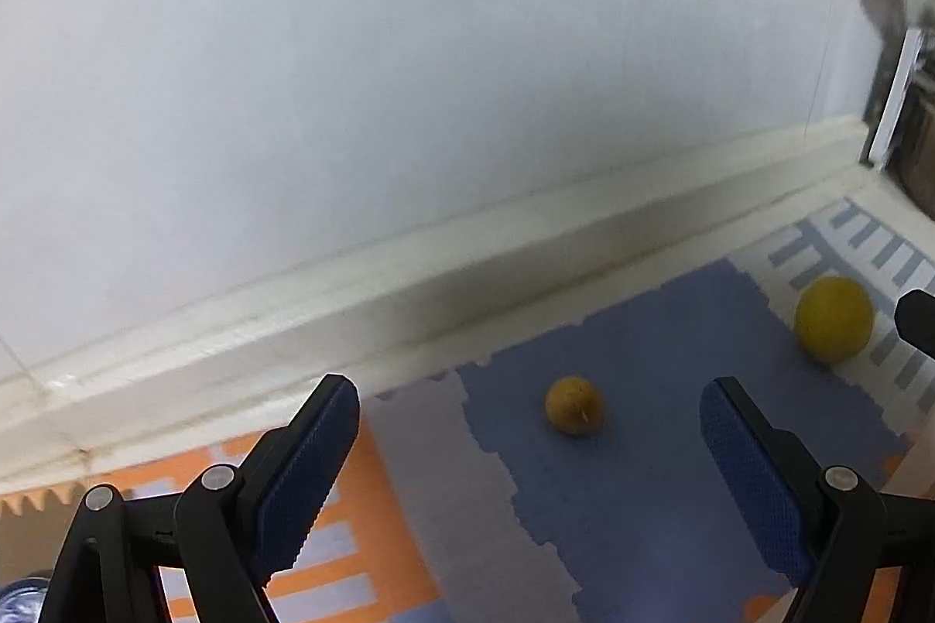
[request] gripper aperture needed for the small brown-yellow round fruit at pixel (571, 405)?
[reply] Approximately 2.7 centimeters
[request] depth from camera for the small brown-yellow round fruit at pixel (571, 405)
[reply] Approximately 20.0 centimeters
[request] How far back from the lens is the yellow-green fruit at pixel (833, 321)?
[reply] Approximately 21.4 centimeters
